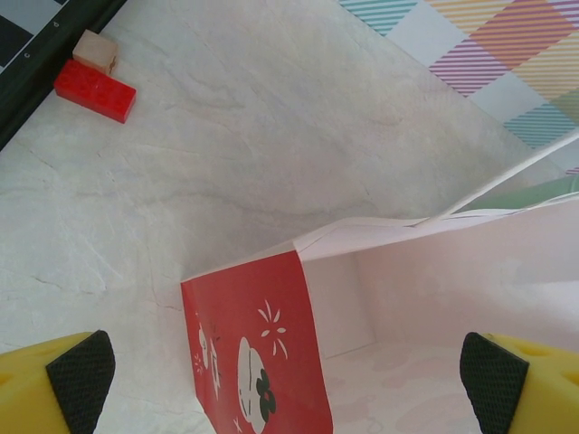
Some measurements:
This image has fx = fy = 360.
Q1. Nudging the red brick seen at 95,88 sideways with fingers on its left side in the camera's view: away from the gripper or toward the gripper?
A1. toward the gripper

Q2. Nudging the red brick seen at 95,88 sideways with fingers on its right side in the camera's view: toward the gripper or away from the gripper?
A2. away from the gripper

